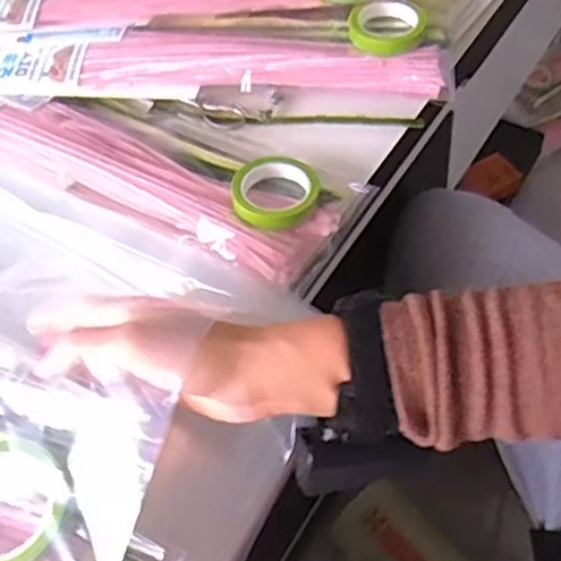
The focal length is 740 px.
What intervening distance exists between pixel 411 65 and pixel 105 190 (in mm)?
243

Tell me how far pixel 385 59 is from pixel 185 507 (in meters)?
0.341

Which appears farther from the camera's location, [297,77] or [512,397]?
[297,77]

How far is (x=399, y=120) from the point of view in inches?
21.94

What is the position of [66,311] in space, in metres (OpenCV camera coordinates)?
(-0.116, 0.016, 0.416)

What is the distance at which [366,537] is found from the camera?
82.4cm

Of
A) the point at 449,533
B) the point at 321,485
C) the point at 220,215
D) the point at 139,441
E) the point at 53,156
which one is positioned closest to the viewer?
the point at 139,441

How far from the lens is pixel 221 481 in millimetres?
461

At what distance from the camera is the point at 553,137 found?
1.257 metres

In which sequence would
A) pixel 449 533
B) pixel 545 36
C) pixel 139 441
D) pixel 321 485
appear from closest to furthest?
pixel 139 441
pixel 321 485
pixel 449 533
pixel 545 36

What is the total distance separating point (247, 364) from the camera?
1.139 ft

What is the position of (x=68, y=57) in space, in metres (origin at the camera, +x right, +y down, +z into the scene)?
(-0.167, -0.177, 0.592)

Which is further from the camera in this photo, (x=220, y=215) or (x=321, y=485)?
(x=220, y=215)

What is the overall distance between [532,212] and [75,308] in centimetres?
93.1

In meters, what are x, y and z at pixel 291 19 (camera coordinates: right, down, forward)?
(0.009, -0.210, 0.585)

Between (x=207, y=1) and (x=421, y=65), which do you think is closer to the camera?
(x=421, y=65)

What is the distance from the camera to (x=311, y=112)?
0.568 metres

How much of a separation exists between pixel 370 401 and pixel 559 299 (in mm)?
104

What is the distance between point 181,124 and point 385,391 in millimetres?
312

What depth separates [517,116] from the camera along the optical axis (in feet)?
4.182

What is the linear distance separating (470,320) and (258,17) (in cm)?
35.0

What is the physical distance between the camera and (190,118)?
58.0 cm

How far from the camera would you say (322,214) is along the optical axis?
502mm
